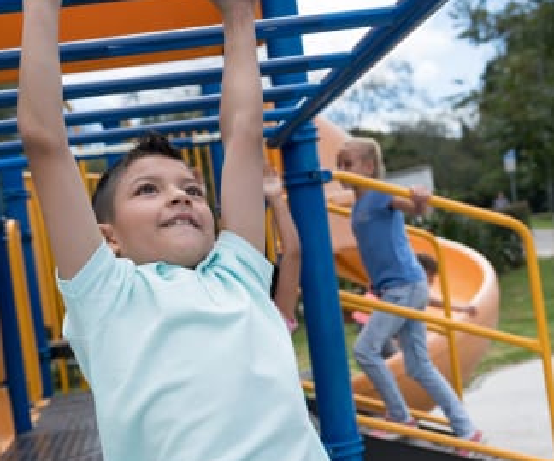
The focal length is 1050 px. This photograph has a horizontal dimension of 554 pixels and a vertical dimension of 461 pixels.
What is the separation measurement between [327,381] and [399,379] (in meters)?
2.91

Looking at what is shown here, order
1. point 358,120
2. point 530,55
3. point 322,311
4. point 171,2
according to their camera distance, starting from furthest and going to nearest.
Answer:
point 358,120 > point 530,55 > point 171,2 > point 322,311

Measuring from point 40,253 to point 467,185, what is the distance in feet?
111

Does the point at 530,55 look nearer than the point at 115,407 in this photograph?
No

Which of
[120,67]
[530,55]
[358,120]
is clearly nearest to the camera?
[120,67]

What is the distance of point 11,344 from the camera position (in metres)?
4.19

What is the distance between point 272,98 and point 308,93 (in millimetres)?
85

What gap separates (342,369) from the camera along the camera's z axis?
290 centimetres

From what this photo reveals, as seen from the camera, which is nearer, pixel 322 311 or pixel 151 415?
pixel 151 415

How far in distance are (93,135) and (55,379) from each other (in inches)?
376

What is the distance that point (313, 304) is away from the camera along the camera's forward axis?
290 centimetres

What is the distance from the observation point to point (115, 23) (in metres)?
3.60

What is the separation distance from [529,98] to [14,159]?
1610 cm

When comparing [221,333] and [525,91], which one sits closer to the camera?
[221,333]

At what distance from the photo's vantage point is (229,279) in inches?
63.8

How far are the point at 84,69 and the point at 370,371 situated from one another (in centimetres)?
176

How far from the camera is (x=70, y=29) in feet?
11.9

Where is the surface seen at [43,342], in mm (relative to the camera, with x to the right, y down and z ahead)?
(-1226, 588, 5435)

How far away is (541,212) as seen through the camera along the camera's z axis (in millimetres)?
50351

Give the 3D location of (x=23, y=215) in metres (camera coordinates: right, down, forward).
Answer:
(-1.33, -0.08, 5.45)

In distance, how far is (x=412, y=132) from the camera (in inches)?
1363

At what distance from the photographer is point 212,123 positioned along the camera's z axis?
326 cm

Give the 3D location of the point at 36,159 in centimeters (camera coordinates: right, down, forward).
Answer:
(-34, -10, 146)
